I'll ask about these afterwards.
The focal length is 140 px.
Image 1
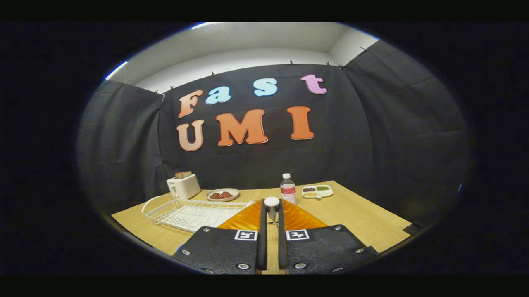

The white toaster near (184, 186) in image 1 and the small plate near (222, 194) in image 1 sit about 227 mm from each other.
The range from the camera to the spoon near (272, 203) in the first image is 122 mm.
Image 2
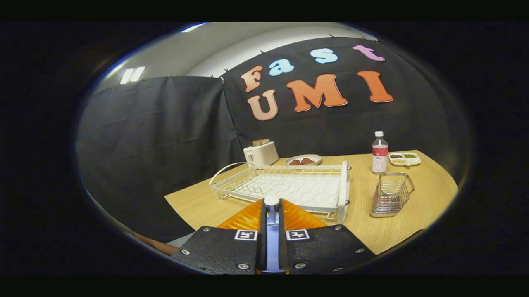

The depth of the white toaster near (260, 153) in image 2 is 712 mm.
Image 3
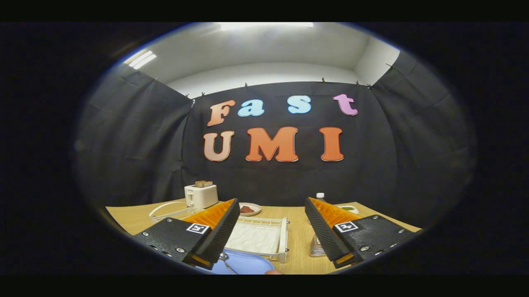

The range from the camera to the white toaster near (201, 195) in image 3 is 593 mm.
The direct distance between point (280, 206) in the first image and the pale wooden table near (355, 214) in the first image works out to 446 mm.
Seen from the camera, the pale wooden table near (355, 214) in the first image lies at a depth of 374 mm.
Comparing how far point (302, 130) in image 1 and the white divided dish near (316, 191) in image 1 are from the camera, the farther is point (302, 130) in image 1.
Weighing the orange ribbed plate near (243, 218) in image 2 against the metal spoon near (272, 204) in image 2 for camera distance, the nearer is the orange ribbed plate.
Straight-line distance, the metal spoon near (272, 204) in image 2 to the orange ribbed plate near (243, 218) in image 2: 32 mm.
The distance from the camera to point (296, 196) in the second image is 386 mm.
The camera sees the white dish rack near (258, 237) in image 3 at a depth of 384 mm.
